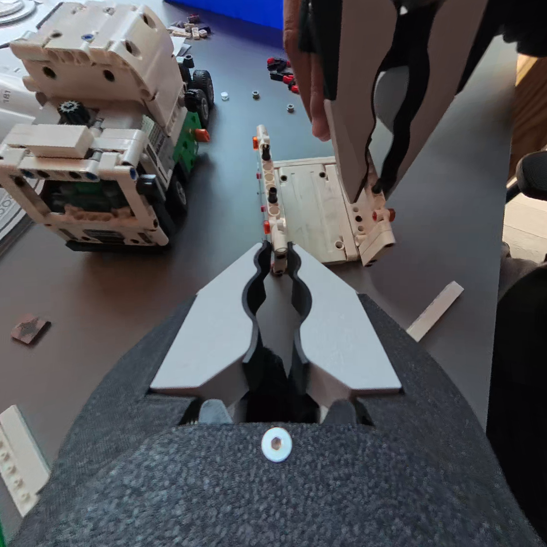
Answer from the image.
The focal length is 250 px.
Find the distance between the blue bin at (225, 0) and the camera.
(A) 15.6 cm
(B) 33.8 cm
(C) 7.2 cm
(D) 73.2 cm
B
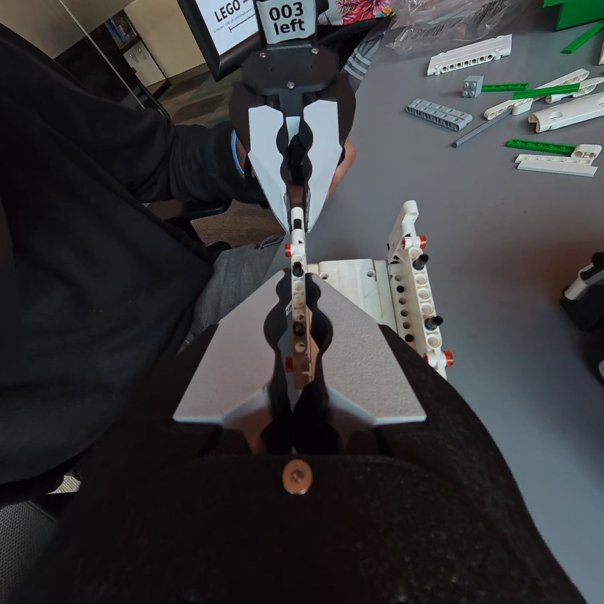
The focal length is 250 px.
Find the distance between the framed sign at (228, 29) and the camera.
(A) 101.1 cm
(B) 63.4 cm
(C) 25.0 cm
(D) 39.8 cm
D
